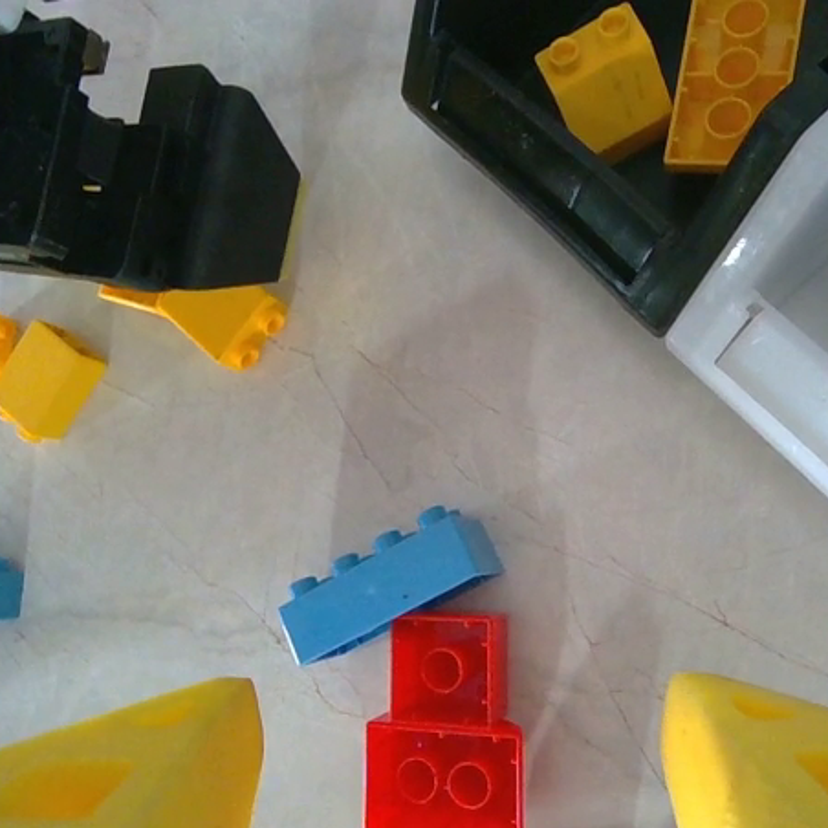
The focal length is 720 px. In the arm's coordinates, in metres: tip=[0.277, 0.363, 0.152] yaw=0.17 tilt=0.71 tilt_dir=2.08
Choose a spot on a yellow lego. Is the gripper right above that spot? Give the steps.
Yellow lego: pixel (599, 72)
Where the gripper would land: (582, 643)
Error right in the picture ~ 0.019 m
Error up in the picture ~ 0.168 m
Picture right, in the arm's axes = (cos(yaw), sin(yaw)) = (cos(0.17), sin(0.17)) = (0.986, 0.169)
Picture up, in the arm's axes = (-sin(yaw), cos(yaw)) = (-0.169, 0.986)
Move = error right * picture right + error up * picture up = 0.019 * (0.986, 0.169) + 0.168 * (-0.169, 0.986) = (-0.010, 0.169) m
New position = tip + move = (0.277, 0.363) + (-0.010, 0.169) = (0.267, 0.532) m
Length of the move = sqrt((-0.010)**2 + 0.169**2) = 0.169 m
Lined up (within 0.02 m)? 0.169 >= 0.02, so no
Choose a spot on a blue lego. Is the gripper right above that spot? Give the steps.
Blue lego: pixel (413, 572)
Where the gripper would land: (582, 643)
Error right in the picture ~ -0.044 m
Error up in the picture ~ 0.022 m
Picture right, in the arm's axes = (cos(yaw), sin(yaw)) = (cos(0.17), sin(0.17)) = (0.986, 0.169)
Picture up, in the arm's axes = (-sin(yaw), cos(yaw)) = (-0.169, 0.986)
Move = error right * picture right + error up * picture up = -0.044 * (0.986, 0.169) + 0.022 * (-0.169, 0.986) = (-0.047, 0.014) m
New position = tip + move = (0.277, 0.363) + (-0.047, 0.014) = (0.230, 0.377) m
Length of the move = sqrt((-0.047)**2 + 0.014**2) = 0.049 m
Lined up (within 0.02 m)? 0.049 >= 0.02, so no
